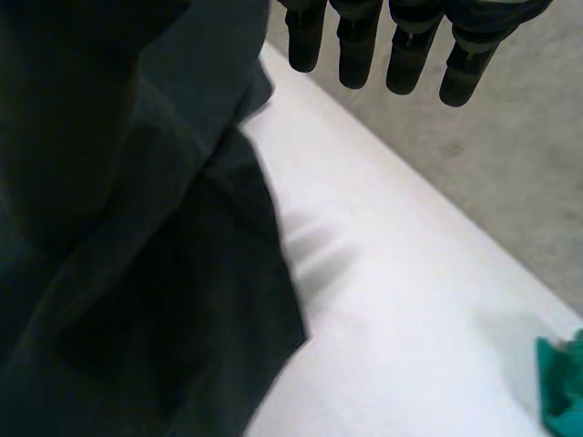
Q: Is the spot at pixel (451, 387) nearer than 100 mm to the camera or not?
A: No.
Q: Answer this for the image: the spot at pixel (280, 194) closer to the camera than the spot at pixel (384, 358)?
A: No.
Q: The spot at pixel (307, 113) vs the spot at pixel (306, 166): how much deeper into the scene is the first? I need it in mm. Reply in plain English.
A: Something like 144 mm.
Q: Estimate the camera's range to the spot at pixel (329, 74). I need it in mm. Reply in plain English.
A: Maybe 709 mm.
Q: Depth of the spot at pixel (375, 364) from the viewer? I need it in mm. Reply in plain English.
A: 223 mm, roughly.
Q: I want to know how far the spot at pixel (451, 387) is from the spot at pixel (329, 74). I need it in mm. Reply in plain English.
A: Somewhere around 611 mm.
